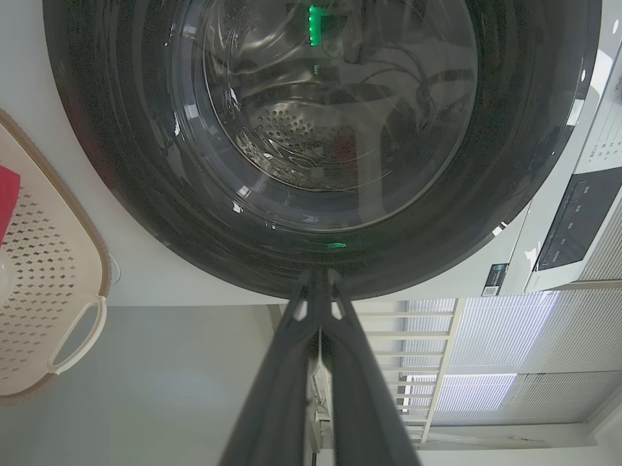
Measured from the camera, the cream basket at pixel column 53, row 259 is 45.1 centimeters away.
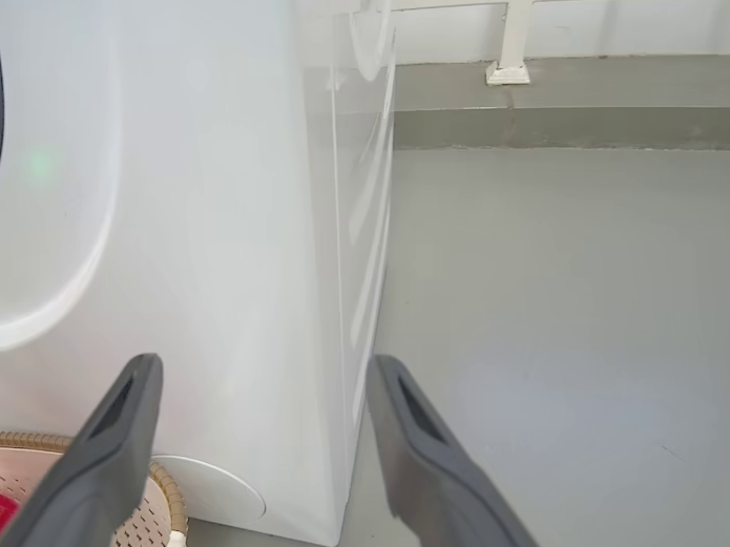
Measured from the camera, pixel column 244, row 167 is 20.7 centimeters away.
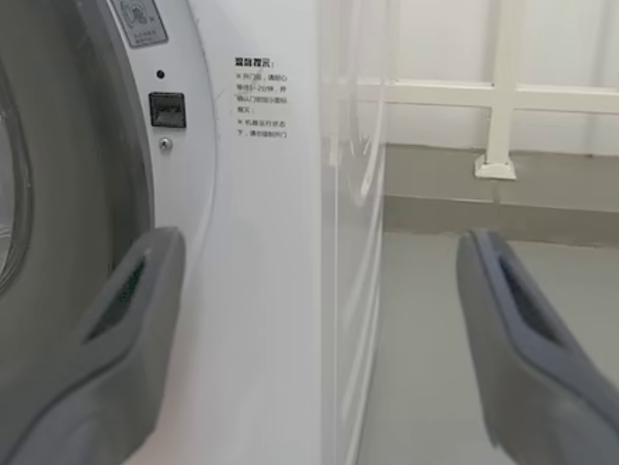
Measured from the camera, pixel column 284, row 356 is 46.5 centimeters away.
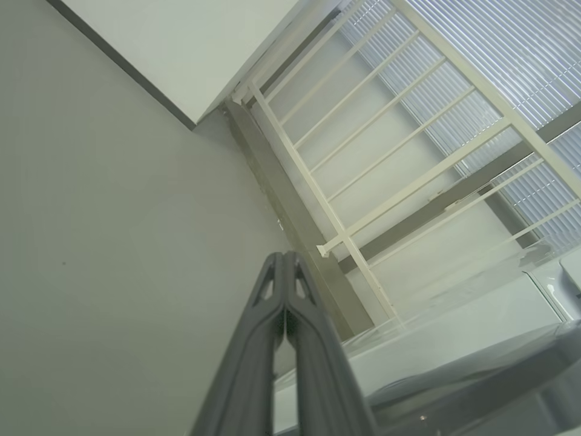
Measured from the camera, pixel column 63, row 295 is 60.8 centimeters away.
